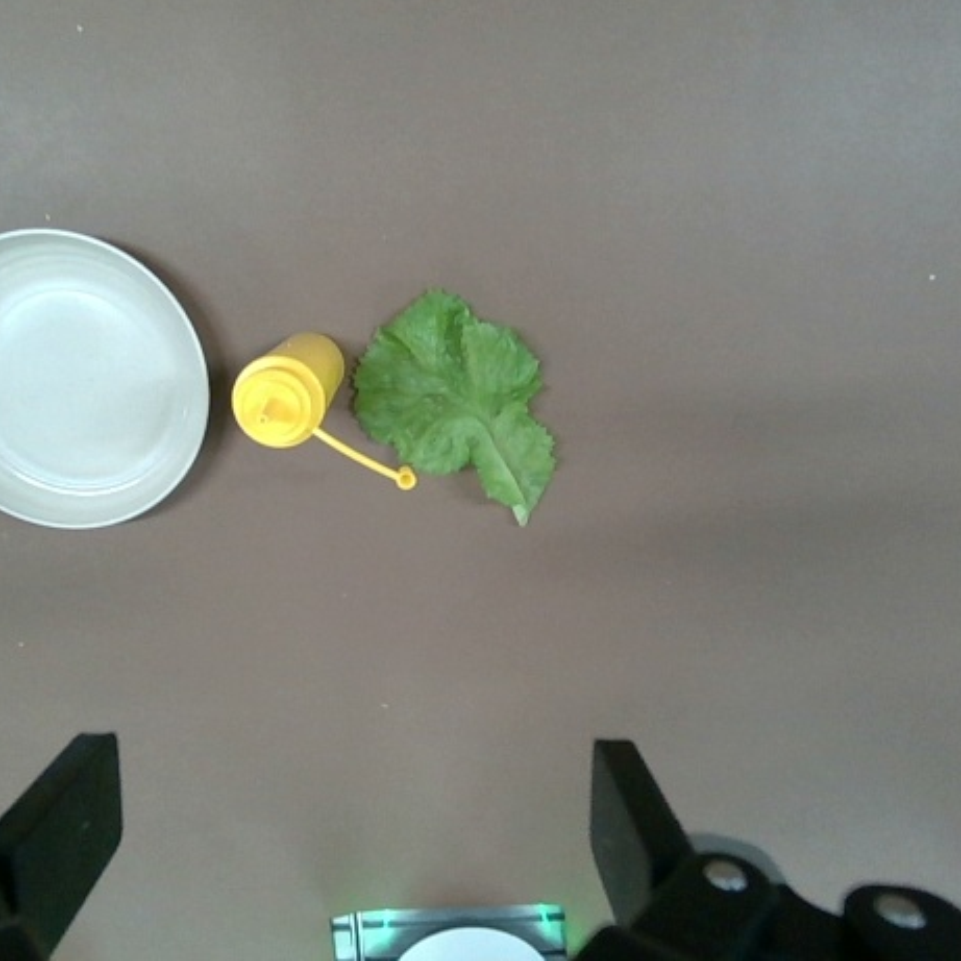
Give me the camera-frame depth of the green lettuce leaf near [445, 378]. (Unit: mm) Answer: Approximately 535 mm.
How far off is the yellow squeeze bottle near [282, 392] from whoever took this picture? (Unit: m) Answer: Approximately 0.399 m.
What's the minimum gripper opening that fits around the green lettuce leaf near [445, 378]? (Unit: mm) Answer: Approximately 144 mm.
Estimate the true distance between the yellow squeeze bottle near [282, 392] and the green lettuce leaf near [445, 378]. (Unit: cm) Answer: Approximately 16.2 cm.
